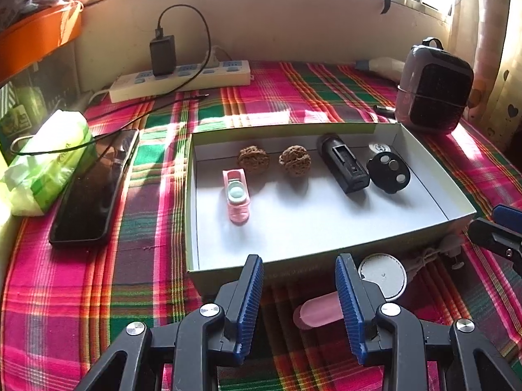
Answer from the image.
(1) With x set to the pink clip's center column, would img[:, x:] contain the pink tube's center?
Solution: Yes
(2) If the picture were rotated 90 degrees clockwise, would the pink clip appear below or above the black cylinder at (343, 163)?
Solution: Above
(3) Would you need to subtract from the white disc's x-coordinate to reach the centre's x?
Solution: Yes
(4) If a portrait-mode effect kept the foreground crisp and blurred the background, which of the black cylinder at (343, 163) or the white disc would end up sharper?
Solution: The white disc
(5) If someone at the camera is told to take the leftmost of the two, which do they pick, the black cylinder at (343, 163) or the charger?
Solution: The charger
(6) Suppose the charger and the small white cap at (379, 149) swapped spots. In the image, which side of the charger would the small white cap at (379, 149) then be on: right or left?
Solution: Left
